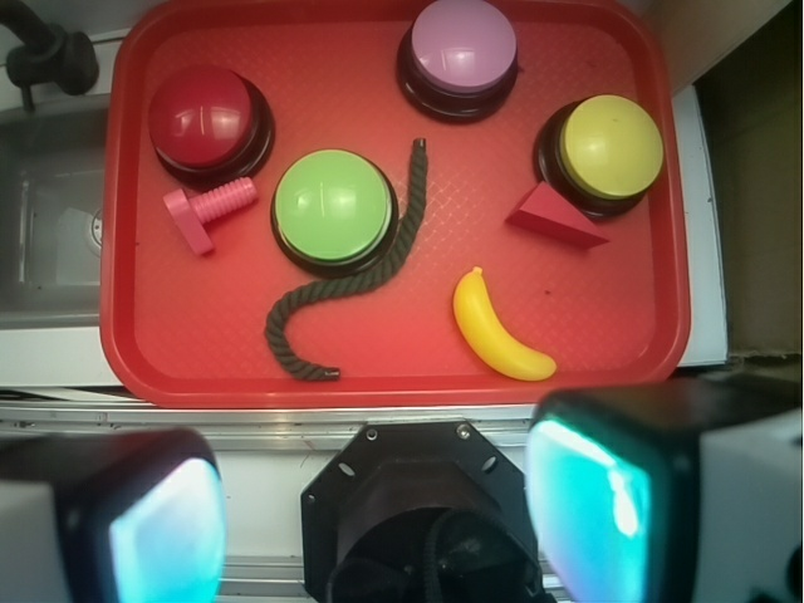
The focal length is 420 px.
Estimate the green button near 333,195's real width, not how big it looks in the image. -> About 74 mm across.
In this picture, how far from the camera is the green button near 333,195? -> Roughly 261 mm.
